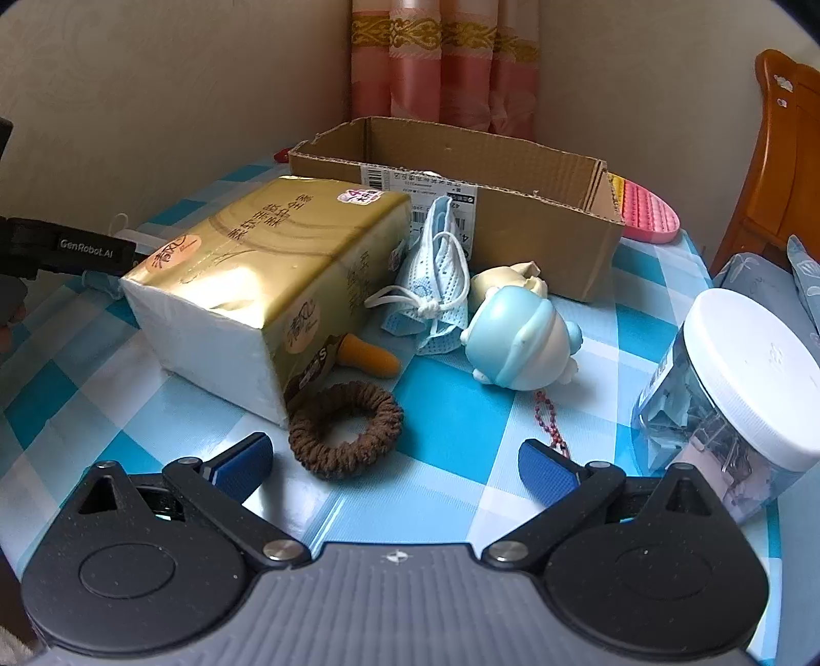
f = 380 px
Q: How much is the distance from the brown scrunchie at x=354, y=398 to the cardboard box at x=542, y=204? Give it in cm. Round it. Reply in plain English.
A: Straight-line distance, the brown scrunchie at x=354, y=398 to the cardboard box at x=542, y=204: 15 cm.
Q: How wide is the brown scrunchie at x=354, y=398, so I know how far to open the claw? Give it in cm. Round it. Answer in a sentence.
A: The breadth of the brown scrunchie at x=354, y=398 is about 5 cm.
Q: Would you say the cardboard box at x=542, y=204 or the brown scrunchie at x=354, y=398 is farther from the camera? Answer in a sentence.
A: Out of the cardboard box at x=542, y=204 and the brown scrunchie at x=354, y=398, the one further from the camera is the cardboard box.
